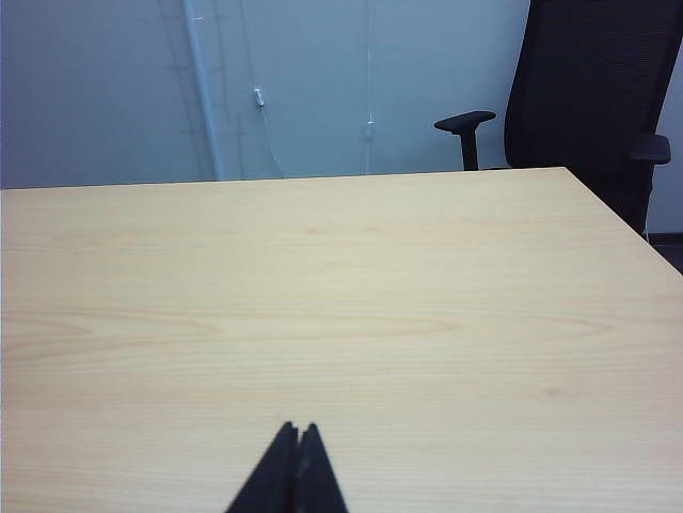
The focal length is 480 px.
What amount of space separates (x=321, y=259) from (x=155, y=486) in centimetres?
27.4

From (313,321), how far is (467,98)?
1.705 meters

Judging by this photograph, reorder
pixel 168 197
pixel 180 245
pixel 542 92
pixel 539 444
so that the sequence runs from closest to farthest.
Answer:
pixel 539 444
pixel 180 245
pixel 168 197
pixel 542 92

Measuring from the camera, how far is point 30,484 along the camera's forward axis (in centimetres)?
27.7

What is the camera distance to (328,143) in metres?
2.013

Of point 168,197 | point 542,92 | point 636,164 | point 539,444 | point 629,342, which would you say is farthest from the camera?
point 542,92

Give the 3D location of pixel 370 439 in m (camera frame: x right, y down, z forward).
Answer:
(0.014, 0.111, 0.293)

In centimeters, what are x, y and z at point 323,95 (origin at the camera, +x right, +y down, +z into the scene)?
(-9.4, -62.9, 192.1)

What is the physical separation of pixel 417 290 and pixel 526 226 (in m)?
0.185

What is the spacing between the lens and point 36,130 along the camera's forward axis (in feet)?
6.721

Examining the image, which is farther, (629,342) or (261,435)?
(629,342)

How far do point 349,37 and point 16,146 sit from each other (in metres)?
1.491

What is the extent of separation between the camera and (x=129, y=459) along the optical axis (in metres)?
0.291

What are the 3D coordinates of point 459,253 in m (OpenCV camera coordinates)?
(0.114, -0.001, 0.495)

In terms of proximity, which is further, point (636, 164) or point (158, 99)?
point (158, 99)

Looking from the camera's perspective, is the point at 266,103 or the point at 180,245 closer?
the point at 180,245

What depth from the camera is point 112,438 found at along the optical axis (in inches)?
12.04

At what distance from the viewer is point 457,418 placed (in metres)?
0.304

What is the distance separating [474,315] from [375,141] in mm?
1678

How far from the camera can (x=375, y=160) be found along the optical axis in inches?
80.03

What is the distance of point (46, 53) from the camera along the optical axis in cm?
189.1

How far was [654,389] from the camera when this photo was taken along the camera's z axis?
0.316 metres

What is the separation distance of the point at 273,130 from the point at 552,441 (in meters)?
1.872
